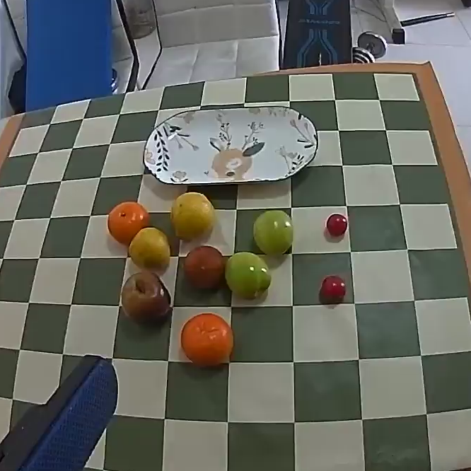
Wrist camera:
Q1. If a robot planned a grasp for the orange at <206, 336> assuming it was the size of the oval plate at <237, 142>, would it overestimate or underestimate the object's width?
A1. Overestimate.

Q2. If a gripper carried one of them right in front of its camera, which would leave more of the scene visible, the orange at <206, 336> or the oval plate at <237, 142>?
A2. The orange.

